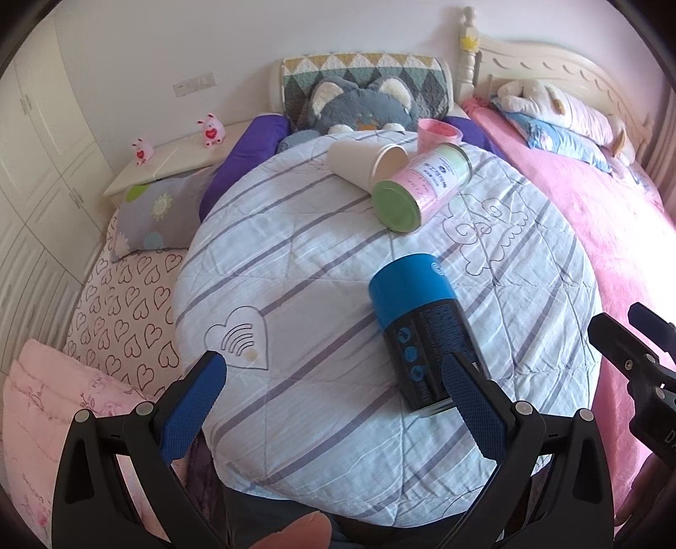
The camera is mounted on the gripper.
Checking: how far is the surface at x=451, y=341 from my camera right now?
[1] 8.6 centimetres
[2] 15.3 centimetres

[2] 15.3 centimetres

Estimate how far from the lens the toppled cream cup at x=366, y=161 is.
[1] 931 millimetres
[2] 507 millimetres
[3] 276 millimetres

[3] 276 millimetres

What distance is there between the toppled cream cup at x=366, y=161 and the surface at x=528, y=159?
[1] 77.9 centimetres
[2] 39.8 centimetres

[1] 77.9 centimetres

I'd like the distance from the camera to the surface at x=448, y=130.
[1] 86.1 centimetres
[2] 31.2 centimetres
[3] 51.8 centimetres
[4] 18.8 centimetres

[2] 31.2 centimetres

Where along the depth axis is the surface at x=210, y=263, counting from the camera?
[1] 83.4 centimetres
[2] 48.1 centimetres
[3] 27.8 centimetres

[3] 27.8 centimetres

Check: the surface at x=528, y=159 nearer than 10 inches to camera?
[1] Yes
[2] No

[2] No

